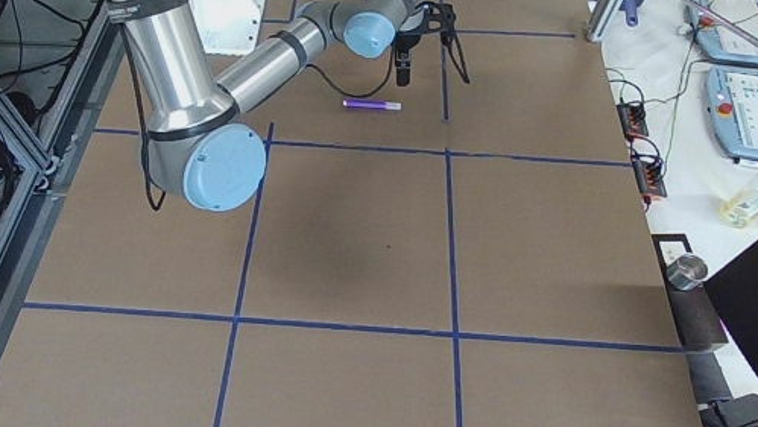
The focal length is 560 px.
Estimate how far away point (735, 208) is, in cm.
123.2
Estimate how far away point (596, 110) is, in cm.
130.7
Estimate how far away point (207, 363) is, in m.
0.98
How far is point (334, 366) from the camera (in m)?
0.98
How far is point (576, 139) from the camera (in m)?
1.26
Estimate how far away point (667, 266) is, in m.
1.10
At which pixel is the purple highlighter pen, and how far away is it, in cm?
(383, 105), 131.1 cm
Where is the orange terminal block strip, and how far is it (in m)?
(647, 170), 1.293 m
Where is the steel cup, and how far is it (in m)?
(687, 272), 1.084 m
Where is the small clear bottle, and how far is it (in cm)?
(742, 205), 120.8 cm
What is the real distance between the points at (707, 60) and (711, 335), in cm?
84.6
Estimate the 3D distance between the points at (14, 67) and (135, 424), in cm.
197.0
